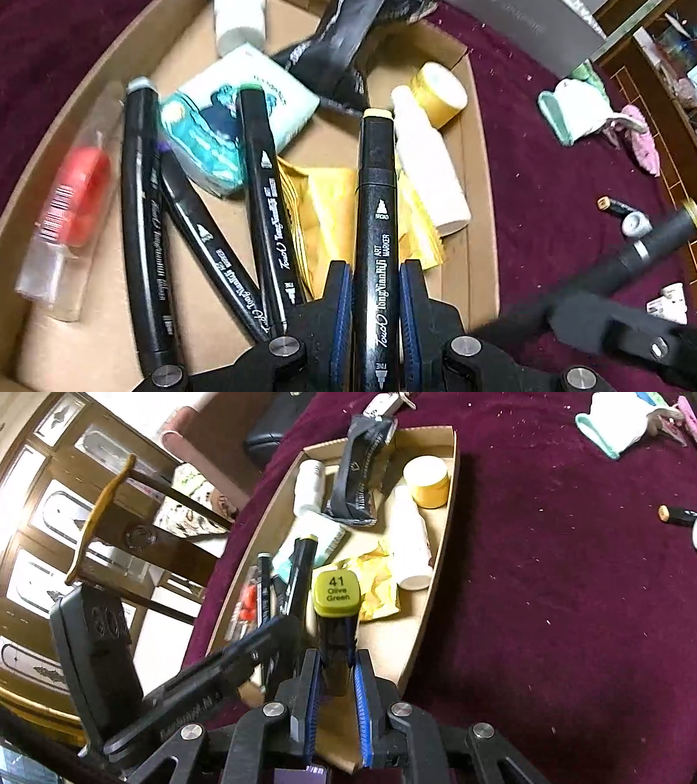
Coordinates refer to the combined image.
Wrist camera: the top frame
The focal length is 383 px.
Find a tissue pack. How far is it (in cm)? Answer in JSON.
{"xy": [239, 111], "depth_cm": 15.9}
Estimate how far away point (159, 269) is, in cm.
11.6
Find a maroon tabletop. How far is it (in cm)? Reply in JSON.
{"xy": [556, 204], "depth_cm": 32.0}
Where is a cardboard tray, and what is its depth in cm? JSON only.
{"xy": [485, 192], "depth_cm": 21.3}
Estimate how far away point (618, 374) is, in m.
0.255
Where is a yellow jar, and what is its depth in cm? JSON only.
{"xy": [441, 92], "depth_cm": 24.0}
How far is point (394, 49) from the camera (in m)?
0.288
